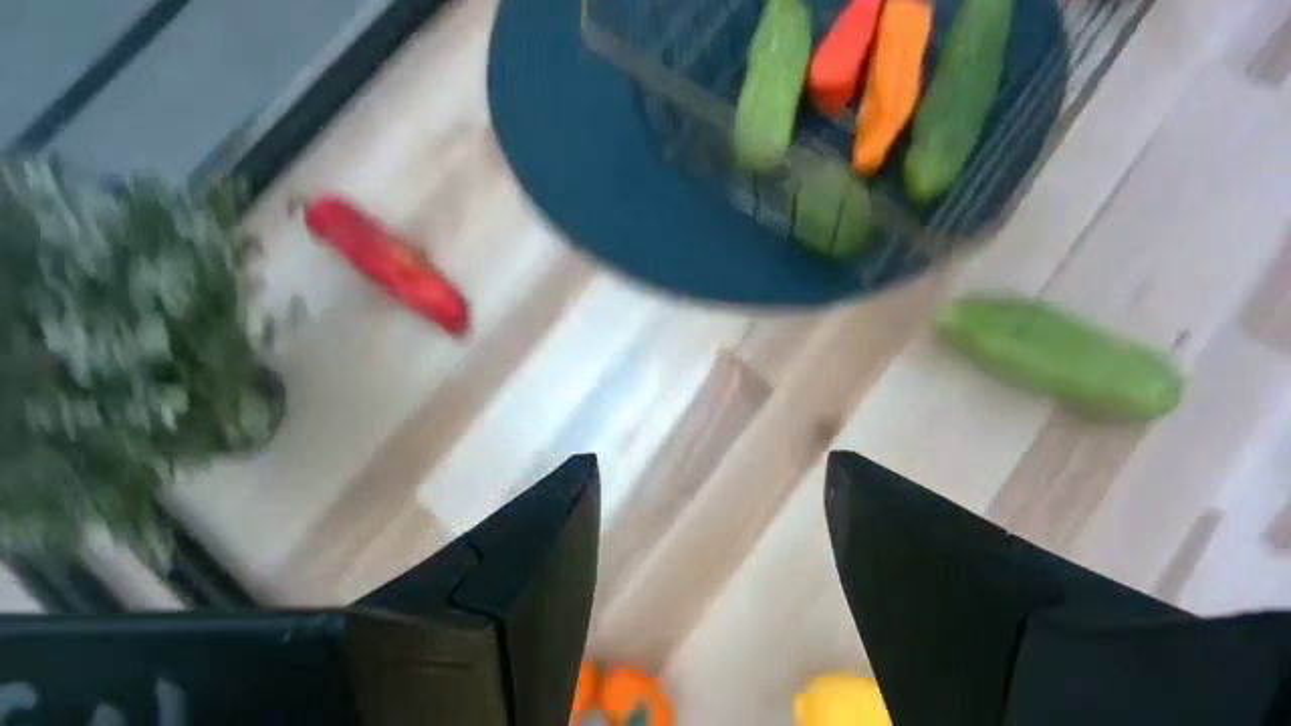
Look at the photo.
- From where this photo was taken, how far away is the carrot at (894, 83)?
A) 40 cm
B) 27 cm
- A
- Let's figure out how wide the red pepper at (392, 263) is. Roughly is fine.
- 3 cm
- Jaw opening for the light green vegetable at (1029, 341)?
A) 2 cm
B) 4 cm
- B
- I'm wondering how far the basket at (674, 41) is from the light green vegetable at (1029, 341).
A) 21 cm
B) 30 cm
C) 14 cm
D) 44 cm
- B
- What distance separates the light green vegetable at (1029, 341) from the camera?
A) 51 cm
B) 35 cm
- B
